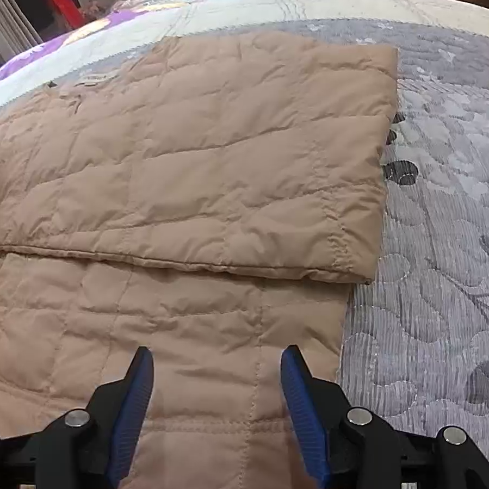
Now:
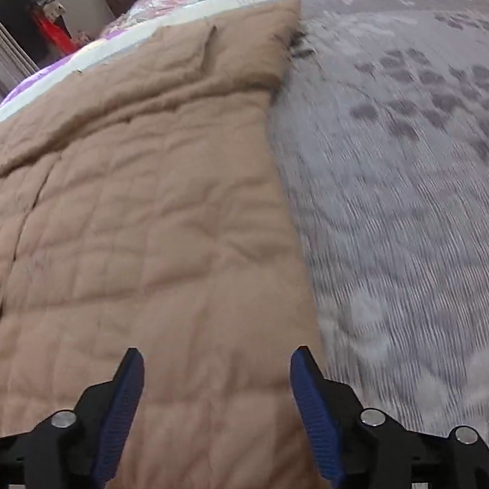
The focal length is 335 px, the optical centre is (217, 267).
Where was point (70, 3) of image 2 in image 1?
out of view
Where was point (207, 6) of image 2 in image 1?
[237, 6]
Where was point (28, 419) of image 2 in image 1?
out of view
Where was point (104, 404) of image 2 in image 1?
on the gripper
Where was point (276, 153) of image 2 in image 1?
hidden
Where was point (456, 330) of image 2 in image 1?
out of view
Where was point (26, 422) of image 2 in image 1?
out of view
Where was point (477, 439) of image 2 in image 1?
on the gripper
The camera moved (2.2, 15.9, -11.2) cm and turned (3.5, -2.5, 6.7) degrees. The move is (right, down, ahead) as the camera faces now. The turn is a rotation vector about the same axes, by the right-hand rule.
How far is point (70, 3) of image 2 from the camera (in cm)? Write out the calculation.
Match in image 1: out of view, so can't triangulate
Estimated depth ≈ 192.0 cm
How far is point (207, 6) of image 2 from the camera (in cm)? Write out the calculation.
Match in image 1: (237, 6)
Lens distortion: too large to triangulate
Estimated depth ≈ 52.3 cm
